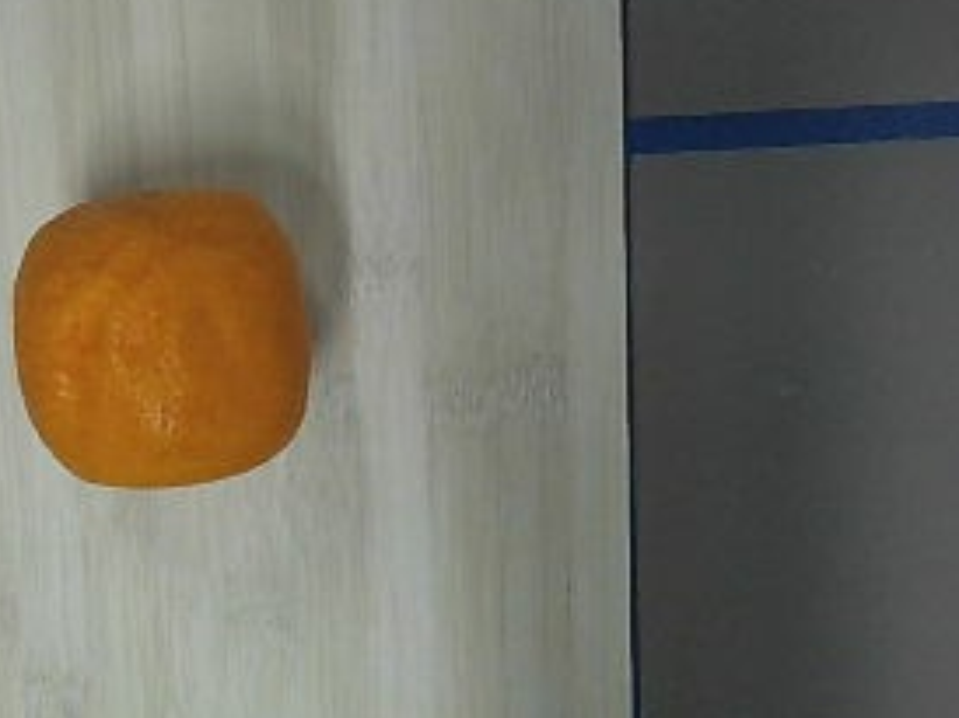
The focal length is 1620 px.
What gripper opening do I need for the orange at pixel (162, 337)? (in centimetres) About 7.0 cm
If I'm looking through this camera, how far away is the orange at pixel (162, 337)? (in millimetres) About 364 mm
